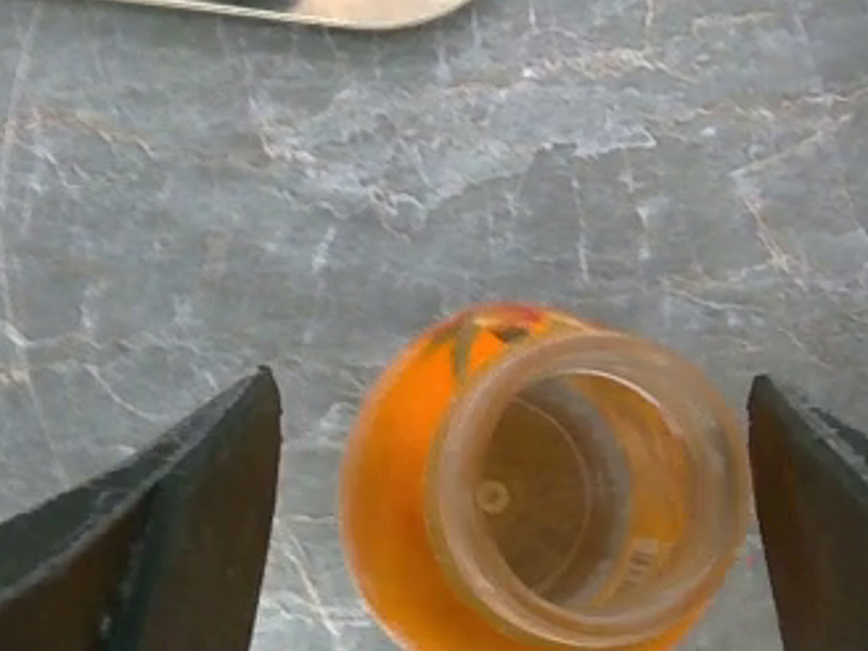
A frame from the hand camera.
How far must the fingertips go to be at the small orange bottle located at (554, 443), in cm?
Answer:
1.0
